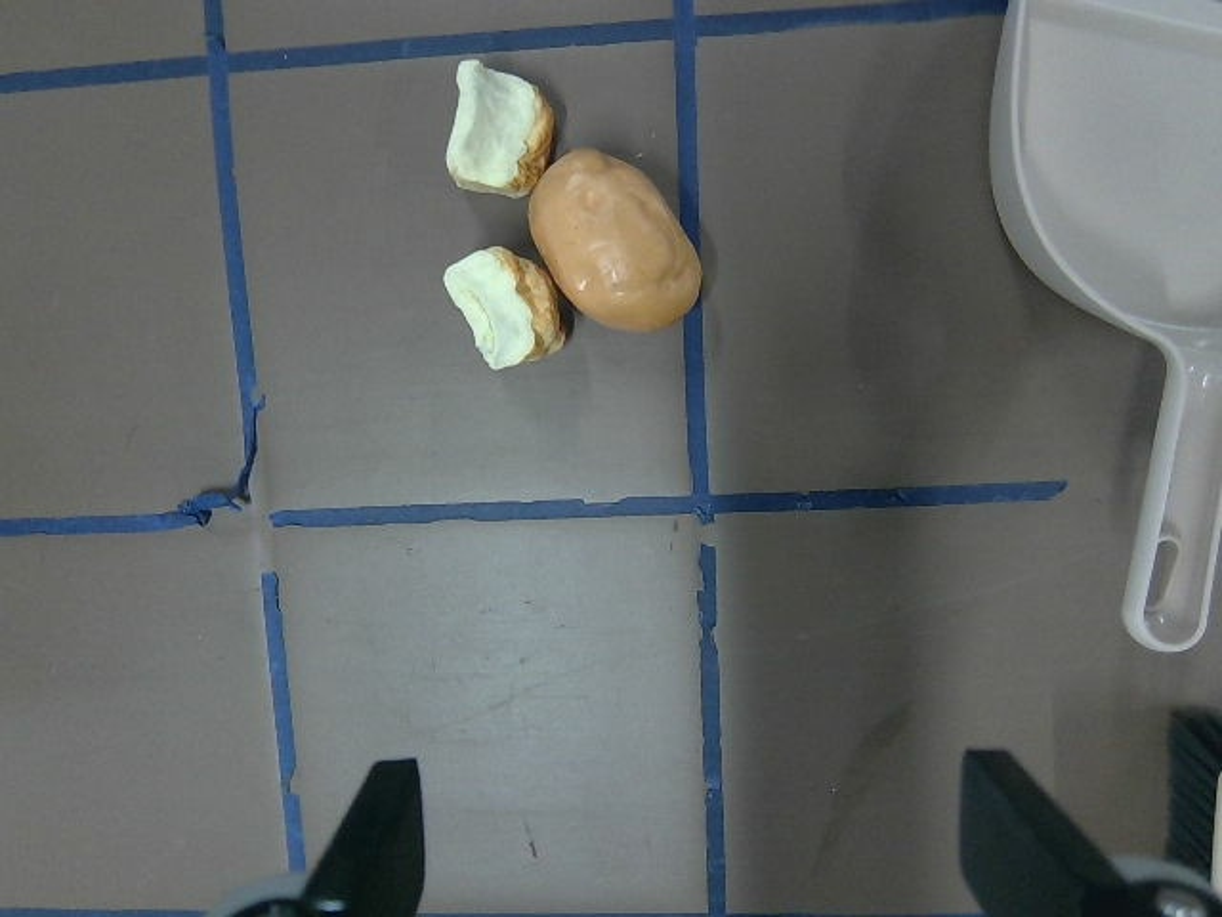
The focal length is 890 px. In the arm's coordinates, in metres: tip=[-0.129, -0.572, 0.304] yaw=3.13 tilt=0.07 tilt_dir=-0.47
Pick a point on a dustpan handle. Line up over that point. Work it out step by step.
Dustpan handle: pixel (1169, 591)
Spot straight below the gripper: (683, 523)
Error right in the picture ≈ 0.206 m
Error up in the picture ≈ -0.020 m
Picture right, in the arm's axes = (cos(yaw), sin(yaw)) = (cos(3.13), sin(3.13)) = (-1.000, 0.012)
Picture up, in the arm's axes = (-sin(yaw), cos(yaw)) = (-0.012, -1.000)
Move = error right · picture right + error up · picture up = 0.206 · (-1.000, 0.012) + (-0.020) · (-0.012, -1.000) = (-0.206, 0.022) m
Goal = tip + move = (-0.129, -0.572) + (-0.206, 0.022) = (-0.335, -0.550) m
Distance to move = √((-0.206)² + 0.022²) = 0.207 m
Lined up already (within 0.02 m)? 0.207 ≥ 0.02, so no
